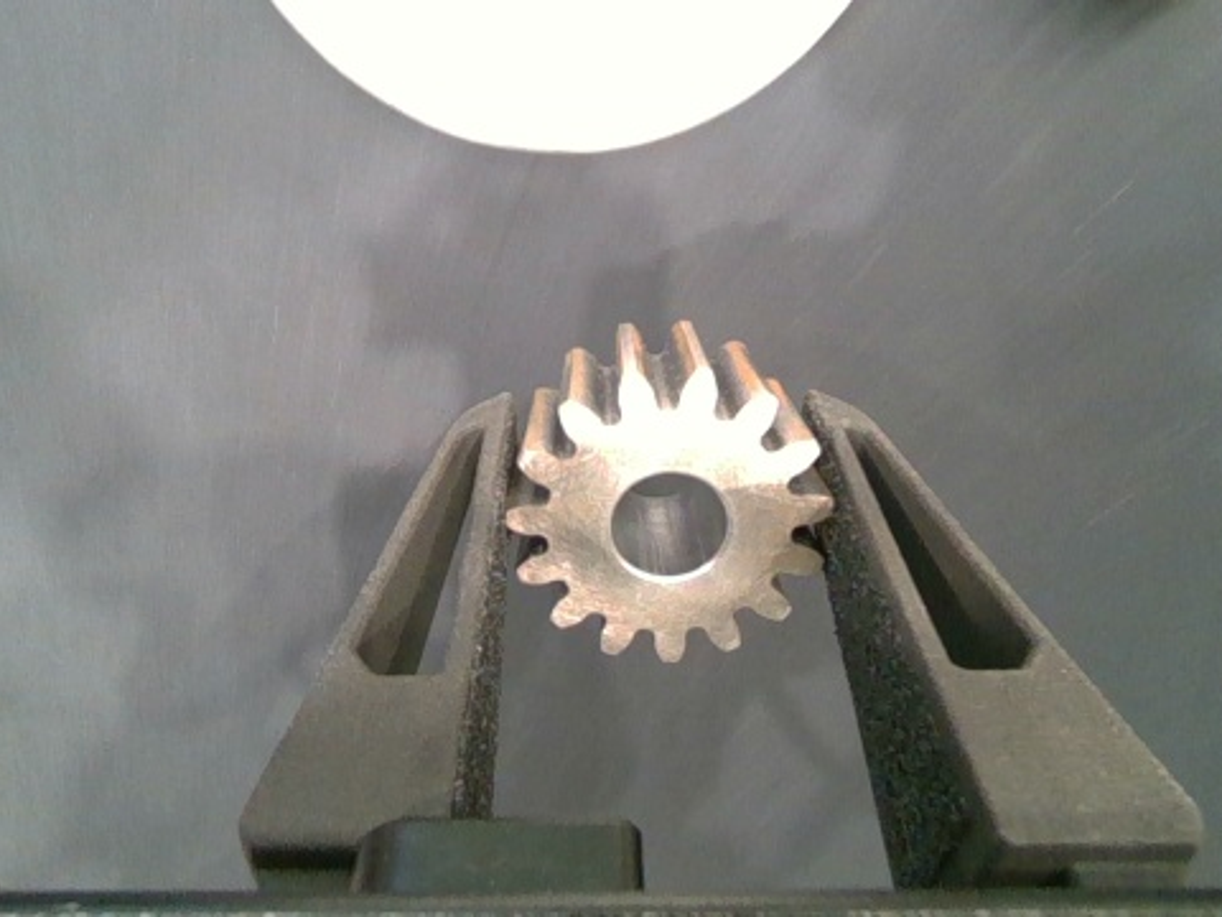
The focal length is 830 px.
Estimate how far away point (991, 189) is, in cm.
17.0
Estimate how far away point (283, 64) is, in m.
0.16
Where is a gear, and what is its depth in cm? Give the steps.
Pixel: (673, 449)
Edge pixels: (517, 464), (820, 519)
Apparent size = √((820 - 517)² + (519 - 464)²) = 308 px
True size ≈ 3.8 cm
Depth = focal length × true size / apparent size = 830 × 3.8 / 308 = 10.2 cm
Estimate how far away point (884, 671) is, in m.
0.09
